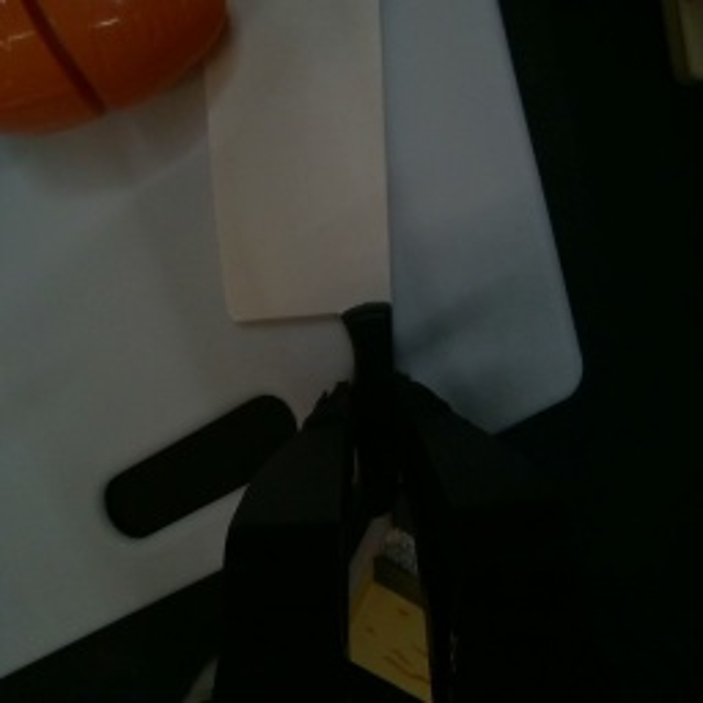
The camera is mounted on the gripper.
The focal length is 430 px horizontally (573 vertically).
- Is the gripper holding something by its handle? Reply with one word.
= Yes
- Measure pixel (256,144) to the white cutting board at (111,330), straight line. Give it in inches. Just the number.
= 2.7
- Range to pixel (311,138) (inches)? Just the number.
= 5.1
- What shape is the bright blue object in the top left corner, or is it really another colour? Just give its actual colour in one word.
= Orange
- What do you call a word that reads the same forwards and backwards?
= A palindrome
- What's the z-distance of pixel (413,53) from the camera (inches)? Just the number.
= 5.2
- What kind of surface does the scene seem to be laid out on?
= A pale cutting board lies on a very dark surface.
